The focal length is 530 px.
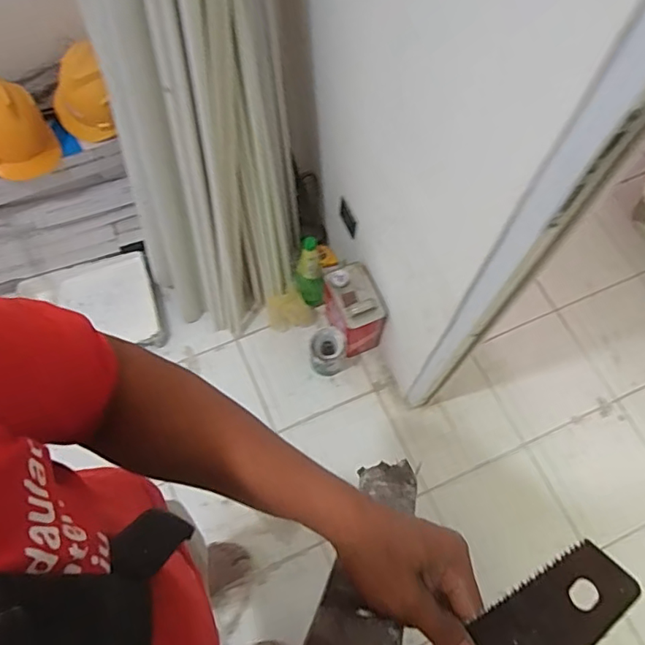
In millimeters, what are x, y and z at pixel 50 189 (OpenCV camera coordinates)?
(-781, -382, 1521)

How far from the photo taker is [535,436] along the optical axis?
1.492m

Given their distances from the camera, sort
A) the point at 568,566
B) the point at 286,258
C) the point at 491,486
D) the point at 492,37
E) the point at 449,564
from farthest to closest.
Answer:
the point at 286,258, the point at 491,486, the point at 492,37, the point at 449,564, the point at 568,566

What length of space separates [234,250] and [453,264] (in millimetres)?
639

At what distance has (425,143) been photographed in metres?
1.408

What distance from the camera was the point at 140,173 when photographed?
5.236 ft

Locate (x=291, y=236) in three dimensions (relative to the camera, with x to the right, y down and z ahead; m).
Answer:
(-0.095, -0.261, 1.607)

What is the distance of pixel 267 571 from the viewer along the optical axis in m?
1.348

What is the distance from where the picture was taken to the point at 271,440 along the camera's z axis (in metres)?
0.404

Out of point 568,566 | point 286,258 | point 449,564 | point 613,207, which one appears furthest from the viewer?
point 613,207

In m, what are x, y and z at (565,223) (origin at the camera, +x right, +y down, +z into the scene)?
(0.287, -0.117, 0.627)

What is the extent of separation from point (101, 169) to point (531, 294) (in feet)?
4.429

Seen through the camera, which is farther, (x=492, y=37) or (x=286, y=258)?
(x=286, y=258)

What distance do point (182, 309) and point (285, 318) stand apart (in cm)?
32.7

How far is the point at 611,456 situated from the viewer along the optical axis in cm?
146.7

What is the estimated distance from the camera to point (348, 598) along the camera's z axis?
0.386 meters

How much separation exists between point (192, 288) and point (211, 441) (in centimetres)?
130.3

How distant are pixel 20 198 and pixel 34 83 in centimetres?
36.2

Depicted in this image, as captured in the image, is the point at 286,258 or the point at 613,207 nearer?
the point at 286,258

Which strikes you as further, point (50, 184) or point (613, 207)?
point (613, 207)

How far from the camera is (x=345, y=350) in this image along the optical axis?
4.790 feet

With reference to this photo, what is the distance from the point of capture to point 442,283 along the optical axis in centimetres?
148.4

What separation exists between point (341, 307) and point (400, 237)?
0.911 ft
